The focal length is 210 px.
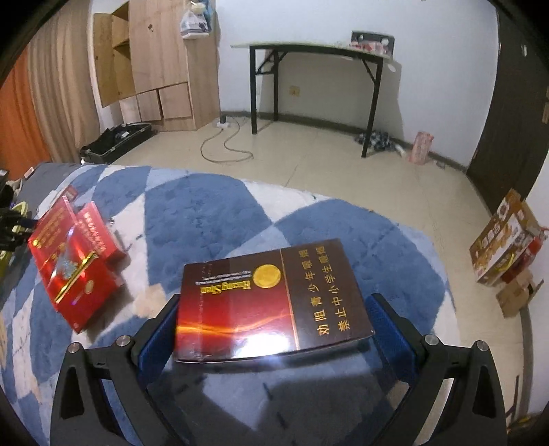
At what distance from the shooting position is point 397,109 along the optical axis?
1.253 m

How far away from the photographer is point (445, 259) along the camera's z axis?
0.762 m

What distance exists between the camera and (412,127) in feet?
4.239

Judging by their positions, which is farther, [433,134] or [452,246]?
[433,134]

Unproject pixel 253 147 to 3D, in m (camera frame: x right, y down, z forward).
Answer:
(-0.163, -0.594, 1.356)

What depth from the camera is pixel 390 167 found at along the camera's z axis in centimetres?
124.6

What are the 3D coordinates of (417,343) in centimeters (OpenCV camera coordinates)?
(5.6, 4.3, 6.3)

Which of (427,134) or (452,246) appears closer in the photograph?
(452,246)

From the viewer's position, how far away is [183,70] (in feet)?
3.894

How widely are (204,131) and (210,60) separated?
27.85 inches

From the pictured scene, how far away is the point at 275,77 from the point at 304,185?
1088 mm

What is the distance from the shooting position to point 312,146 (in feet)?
4.500

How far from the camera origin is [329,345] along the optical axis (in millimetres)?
79

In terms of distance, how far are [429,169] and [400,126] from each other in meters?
0.418

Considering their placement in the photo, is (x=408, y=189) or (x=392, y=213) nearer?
(x=392, y=213)

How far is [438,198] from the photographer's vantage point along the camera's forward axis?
3.467ft

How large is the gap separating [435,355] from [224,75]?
2192 millimetres
